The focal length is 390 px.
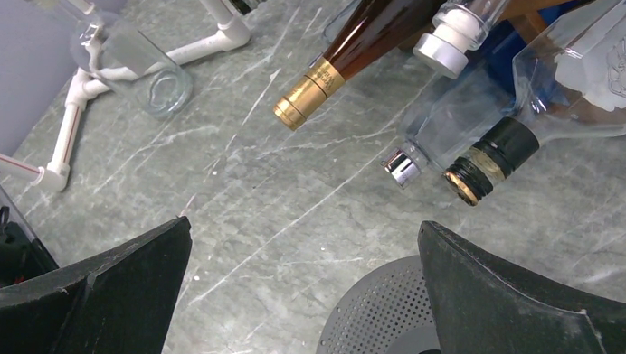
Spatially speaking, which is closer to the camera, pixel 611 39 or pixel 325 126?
pixel 611 39

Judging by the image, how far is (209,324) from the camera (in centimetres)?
45.6

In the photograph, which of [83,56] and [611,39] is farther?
[83,56]

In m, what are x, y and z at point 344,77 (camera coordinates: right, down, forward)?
(0.026, -0.084, 0.329)

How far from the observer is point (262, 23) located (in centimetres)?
62.4

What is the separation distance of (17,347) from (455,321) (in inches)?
3.93

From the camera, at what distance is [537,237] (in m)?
0.35

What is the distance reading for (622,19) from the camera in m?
0.21

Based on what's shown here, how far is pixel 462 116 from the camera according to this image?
327 mm

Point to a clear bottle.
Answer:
[121,51]

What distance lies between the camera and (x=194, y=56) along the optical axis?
0.64 m

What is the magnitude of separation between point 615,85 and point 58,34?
0.93 metres

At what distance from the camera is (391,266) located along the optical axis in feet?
1.07

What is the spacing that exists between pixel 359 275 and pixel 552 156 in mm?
220

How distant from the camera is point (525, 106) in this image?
9.54 inches

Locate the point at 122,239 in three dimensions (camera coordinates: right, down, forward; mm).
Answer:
(-278, 92, 573)

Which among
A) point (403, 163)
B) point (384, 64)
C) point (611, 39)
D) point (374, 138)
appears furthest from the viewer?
point (384, 64)

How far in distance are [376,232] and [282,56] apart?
1.006 feet
